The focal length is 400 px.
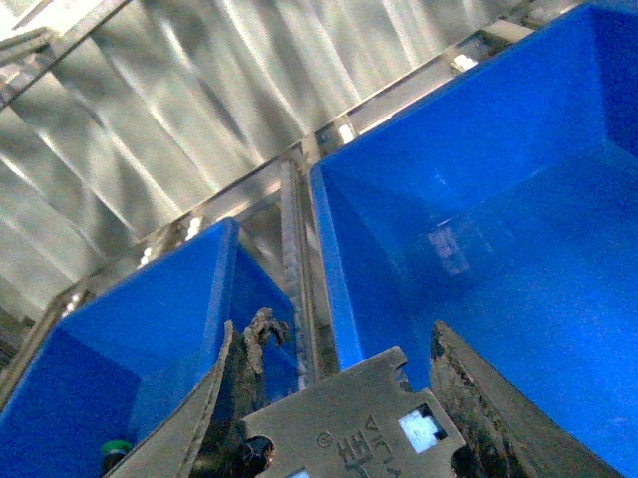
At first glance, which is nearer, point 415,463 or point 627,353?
point 415,463

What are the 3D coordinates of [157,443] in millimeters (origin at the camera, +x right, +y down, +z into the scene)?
(-25, 31, 61)

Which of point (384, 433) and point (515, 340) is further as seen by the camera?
point (515, 340)

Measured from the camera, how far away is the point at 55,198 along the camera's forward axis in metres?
1.025

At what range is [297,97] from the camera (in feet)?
3.091

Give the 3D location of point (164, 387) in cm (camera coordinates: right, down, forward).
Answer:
(-25.0, 23.5, 63.9)

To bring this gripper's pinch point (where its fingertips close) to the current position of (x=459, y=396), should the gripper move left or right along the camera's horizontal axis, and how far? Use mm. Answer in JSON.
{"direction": "right", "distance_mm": 20}

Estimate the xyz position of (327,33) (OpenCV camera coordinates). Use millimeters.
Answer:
(19, -465, 872)

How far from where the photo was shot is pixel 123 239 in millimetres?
1107

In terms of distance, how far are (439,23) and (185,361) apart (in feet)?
2.854

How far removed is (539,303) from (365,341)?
0.766 ft

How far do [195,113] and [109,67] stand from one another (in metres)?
0.201

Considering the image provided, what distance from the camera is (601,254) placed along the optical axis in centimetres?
41.1

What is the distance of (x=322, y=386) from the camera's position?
0.079 meters

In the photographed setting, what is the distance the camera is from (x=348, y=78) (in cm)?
92.3

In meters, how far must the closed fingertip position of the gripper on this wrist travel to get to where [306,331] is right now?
0.467

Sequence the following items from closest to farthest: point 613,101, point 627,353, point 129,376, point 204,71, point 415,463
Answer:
point 415,463
point 627,353
point 613,101
point 129,376
point 204,71

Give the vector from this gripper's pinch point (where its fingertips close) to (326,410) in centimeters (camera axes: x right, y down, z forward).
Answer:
(-0.6, 0.9, -2.5)

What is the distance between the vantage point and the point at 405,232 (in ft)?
1.804

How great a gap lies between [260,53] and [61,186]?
2.017ft

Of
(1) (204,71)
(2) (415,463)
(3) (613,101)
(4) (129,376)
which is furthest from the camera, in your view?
(1) (204,71)

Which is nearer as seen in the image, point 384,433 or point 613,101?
point 384,433

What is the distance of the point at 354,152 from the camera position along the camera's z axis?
486 millimetres

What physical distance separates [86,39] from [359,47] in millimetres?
583

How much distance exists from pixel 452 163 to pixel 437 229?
96 millimetres

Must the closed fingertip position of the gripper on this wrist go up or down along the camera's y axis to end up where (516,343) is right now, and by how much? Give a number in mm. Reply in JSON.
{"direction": "down", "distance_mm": 77}

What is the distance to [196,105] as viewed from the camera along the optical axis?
0.936 m
